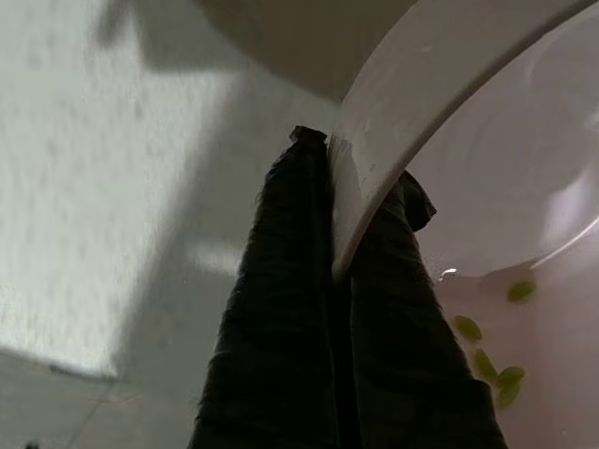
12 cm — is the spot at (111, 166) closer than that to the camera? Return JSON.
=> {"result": false}
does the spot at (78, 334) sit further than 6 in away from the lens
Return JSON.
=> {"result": true}
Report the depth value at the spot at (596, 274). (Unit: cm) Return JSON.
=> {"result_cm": 17.4}
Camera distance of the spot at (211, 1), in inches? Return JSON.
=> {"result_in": 6.6}
